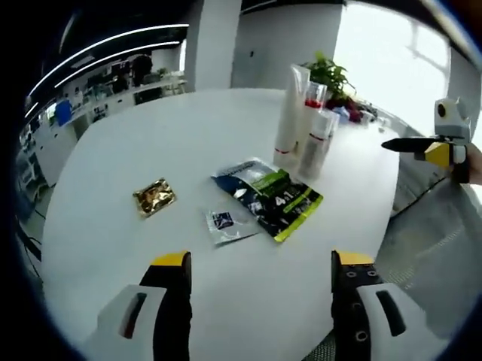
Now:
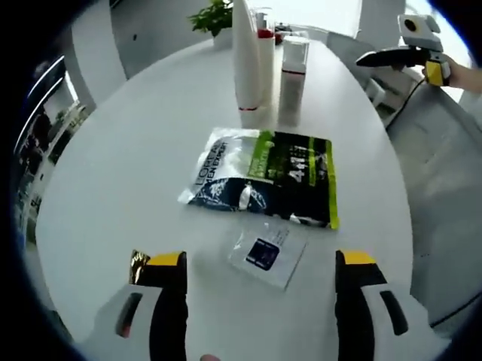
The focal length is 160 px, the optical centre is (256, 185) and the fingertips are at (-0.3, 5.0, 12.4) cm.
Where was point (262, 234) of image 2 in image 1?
[233, 213]
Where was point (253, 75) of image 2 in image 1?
[289, 129]
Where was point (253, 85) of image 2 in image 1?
[287, 136]
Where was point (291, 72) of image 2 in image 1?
[312, 136]
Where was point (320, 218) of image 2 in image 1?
[273, 229]
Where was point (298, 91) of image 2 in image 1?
[314, 152]
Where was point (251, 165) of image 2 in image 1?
[258, 181]
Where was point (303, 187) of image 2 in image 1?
[278, 209]
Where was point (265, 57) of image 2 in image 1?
[306, 120]
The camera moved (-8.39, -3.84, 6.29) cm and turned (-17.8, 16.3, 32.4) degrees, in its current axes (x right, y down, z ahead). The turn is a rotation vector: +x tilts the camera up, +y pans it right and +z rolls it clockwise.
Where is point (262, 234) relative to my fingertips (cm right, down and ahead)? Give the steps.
Match in image 1: (233, 213)
Lens distortion: small
With the camera's turn undone = (233, 213) rotated by (17.8, -16.3, -32.4) degrees = (192, 187)
Disparity in x = 192 − 262 = -70 px
Pixels from centre = 192 − 256 = -64 px
Depth = (focal length × move right − pixels from centre × move ahead) ÷ disparity = (160 × (-8.39) − (-64) × 6.29) ÷ (-70) = (-1342.4 − (-402.56)) ÷ (-70) = -939.84 ÷ (-70) = 13.4 cm
Right of the camera = (x − centre x) × depth ÷ focal length = (262 − 256) × 13.4 ÷ 160 = 0.5 cm
Down from the camera = (y − centre y) × depth ÷ focal length = (234 − 185) × 13.4 ÷ 160 = 4.1 cm
Offset = (right, down, depth) − fingertips = (0.5, 4.1, 13.4) − (-0.3, 5.0, 12.4) = (0.8, -0.9, 1.0) cm
Between the fingers? maybe
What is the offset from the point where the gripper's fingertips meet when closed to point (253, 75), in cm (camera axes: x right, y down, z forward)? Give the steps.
Match in image 1: (289, 129)
Lens distortion: significant, but it mostly cancels in the depth
With the camera's turn undone = (289, 129) rotated by (17.8, -16.3, -32.4) degrees = (189, 68)
Disparity in x = 189 − 253 = -64 px
Pixels from centre = 189 − 256 = -67 px
Depth = (focal length × move right − pixels from centre × move ahead) ÷ disparity = (160 × (-8.39) − (-67) × 6.29) ÷ (-64) = (-1342.4 − (-421.43)) ÷ (-64) = -920.97 ÷ (-64) = 14.4 cm
Right of the camera ≈ -0.4 cm
Down from the camera ≈ -12.0 cm
Offset = (right, down, depth) − fingertips = (-0.4, -12.0, 14.4) − (-0.3, 5.0, 12.4) = (-0.1, -17.0, 2.0) cm
Between the fingers? no
